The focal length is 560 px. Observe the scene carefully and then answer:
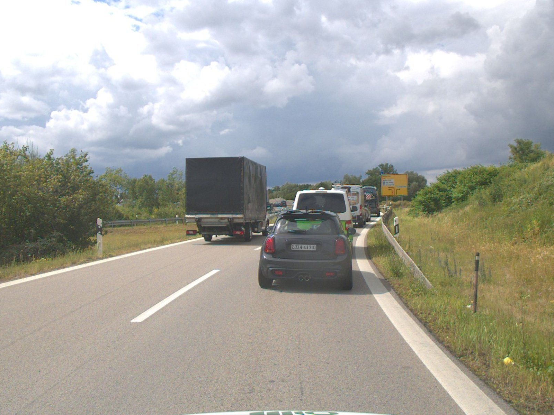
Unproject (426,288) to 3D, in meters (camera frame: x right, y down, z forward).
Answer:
(2.66, 1.37, 10.02)

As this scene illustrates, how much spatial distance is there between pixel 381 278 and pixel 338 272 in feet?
7.59

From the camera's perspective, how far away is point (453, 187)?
59.3 meters

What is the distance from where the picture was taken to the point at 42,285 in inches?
420

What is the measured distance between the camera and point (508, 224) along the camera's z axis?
23.4m

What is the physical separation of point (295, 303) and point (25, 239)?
55.4ft

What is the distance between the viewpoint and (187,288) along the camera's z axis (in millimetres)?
10263

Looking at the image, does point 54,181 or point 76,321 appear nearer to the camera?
point 76,321

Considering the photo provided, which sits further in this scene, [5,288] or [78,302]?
[5,288]

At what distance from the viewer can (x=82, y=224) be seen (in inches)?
929

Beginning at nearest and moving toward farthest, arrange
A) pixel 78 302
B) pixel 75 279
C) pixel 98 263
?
pixel 78 302, pixel 75 279, pixel 98 263

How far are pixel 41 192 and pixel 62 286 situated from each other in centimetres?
1133

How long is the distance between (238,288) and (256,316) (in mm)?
2684

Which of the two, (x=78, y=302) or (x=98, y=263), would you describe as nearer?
(x=78, y=302)

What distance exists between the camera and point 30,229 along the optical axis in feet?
75.1

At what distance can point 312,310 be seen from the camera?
8279 millimetres

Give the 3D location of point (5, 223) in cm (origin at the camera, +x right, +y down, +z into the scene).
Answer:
(-1079, 60, 2196)

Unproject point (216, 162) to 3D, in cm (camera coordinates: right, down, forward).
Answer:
(-228, -163, 2114)

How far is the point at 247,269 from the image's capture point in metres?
13.3

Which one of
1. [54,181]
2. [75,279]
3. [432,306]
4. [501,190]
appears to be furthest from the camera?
[501,190]

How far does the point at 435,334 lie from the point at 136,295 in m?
5.06

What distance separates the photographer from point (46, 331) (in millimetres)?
6811

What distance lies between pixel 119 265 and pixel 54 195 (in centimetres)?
1073
